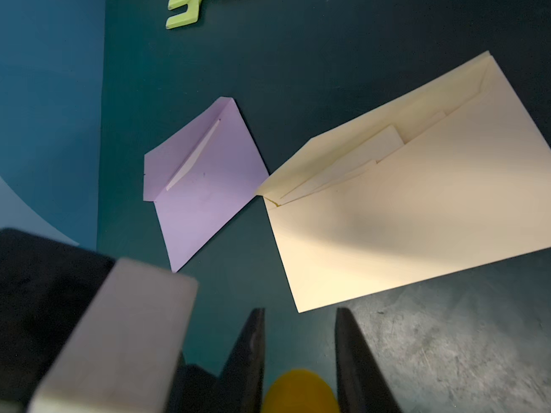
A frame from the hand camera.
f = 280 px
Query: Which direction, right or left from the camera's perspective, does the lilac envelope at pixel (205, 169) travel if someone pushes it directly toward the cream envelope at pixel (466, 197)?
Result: right
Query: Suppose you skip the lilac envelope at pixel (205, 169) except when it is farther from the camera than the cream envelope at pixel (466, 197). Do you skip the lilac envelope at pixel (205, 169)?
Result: no
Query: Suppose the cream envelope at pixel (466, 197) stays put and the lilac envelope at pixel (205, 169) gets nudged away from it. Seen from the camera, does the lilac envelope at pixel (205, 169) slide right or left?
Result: left
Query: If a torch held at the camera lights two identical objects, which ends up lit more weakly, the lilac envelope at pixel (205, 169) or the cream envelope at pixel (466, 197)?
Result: the lilac envelope
